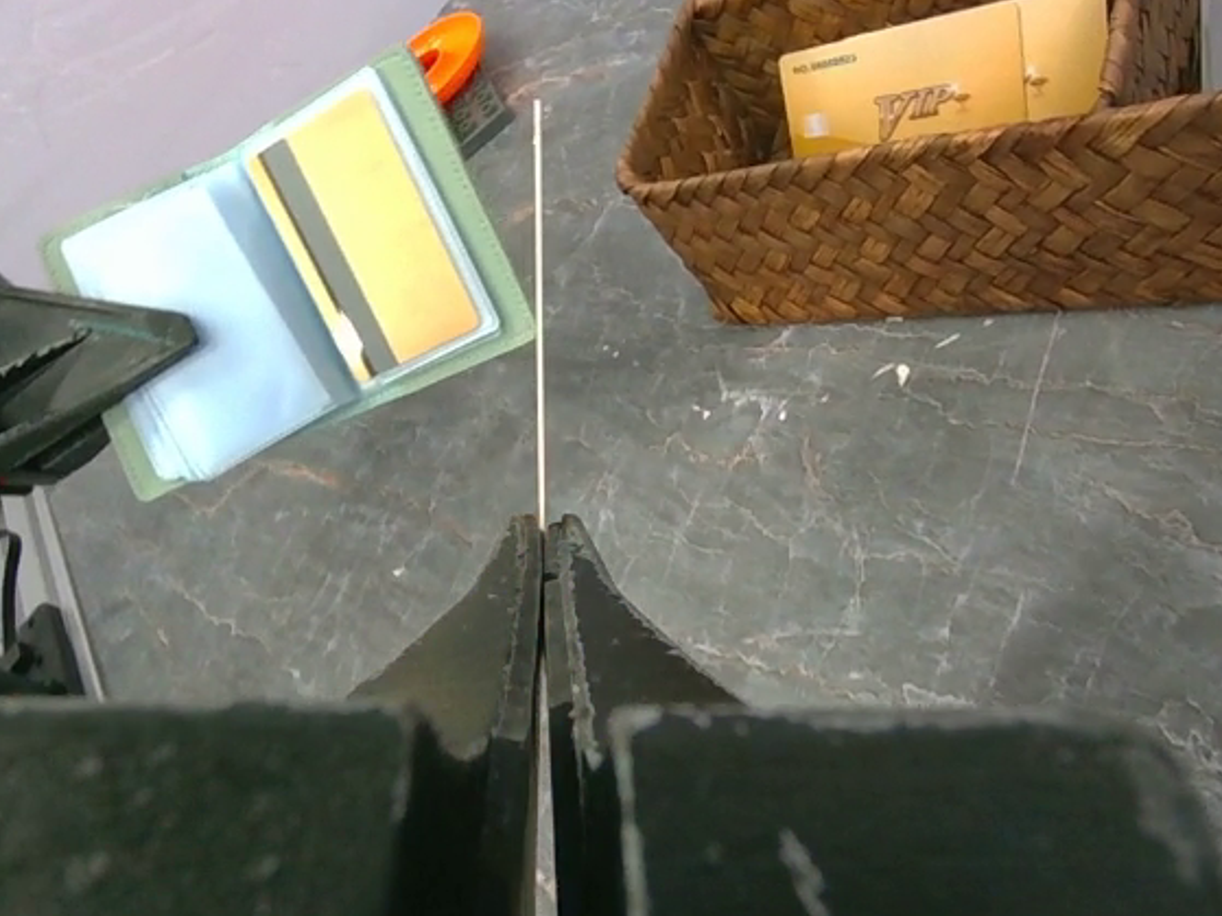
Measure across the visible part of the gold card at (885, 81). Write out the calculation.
Physical size ~ 8.2 cm
Endpoints: (786, 98), (1021, 60)
Apparent size = sqrt((1021 - 786)**2 + (98 - 60)**2) = 238 px
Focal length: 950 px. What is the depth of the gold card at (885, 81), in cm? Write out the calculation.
Distance = focal length * physical size / apparent size = 950 * 8.2 / 238 = 32.7 cm
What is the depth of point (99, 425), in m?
0.33
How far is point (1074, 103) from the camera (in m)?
0.30
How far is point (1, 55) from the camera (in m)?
0.62
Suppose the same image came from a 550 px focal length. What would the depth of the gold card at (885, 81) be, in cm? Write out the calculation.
Distance = focal length * physical size / apparent size = 550 * 8.2 / 238 = 18.9 cm
